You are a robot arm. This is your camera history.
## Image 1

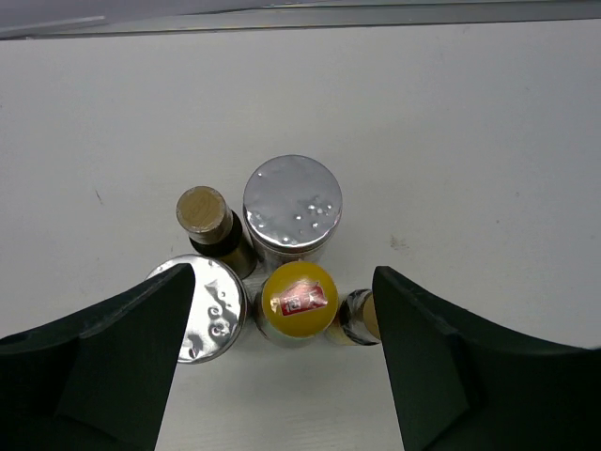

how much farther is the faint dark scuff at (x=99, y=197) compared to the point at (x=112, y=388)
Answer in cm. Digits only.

26.9

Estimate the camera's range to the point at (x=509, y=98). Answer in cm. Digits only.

40.4

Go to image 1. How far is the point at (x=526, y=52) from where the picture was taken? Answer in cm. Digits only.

42.1

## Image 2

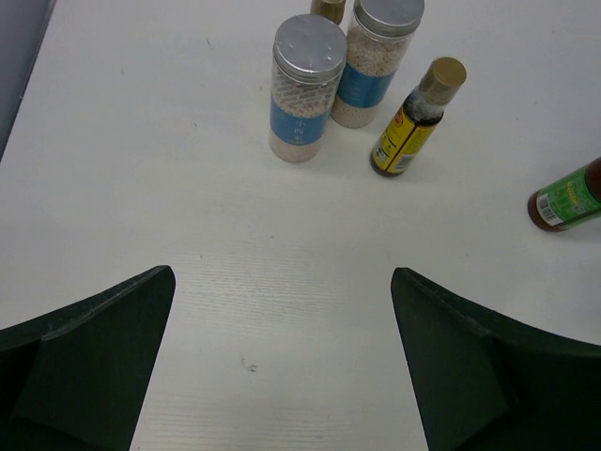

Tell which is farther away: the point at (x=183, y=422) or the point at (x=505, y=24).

point at (x=505, y=24)

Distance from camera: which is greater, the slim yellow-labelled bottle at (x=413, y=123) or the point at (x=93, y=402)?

slim yellow-labelled bottle at (x=413, y=123)

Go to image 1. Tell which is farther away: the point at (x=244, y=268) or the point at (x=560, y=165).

point at (x=560, y=165)

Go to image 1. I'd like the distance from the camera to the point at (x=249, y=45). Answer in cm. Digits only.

40.6

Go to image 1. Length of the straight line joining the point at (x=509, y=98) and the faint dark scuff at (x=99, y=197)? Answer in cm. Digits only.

44.7

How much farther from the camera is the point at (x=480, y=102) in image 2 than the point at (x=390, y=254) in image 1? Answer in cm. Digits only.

9.8

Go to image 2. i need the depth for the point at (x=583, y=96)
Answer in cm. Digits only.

46.8

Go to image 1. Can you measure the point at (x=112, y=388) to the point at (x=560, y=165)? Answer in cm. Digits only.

45.4

